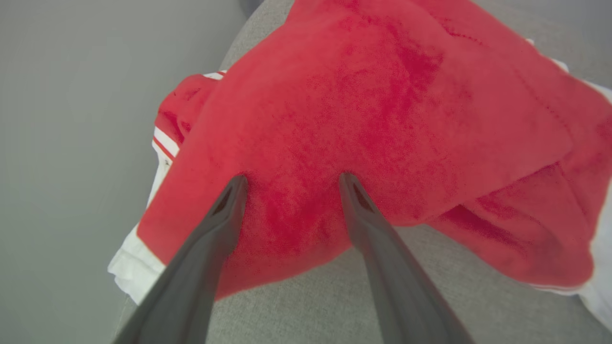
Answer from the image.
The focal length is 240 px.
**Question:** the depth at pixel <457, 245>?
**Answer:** 0.129 meters.

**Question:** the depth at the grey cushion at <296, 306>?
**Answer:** 0.135 meters.

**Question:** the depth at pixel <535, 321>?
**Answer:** 0.117 meters.

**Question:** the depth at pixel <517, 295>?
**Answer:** 0.121 meters.

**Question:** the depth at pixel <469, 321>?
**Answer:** 0.122 meters.

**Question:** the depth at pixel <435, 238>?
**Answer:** 0.131 meters.

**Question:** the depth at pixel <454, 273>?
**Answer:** 0.127 meters.

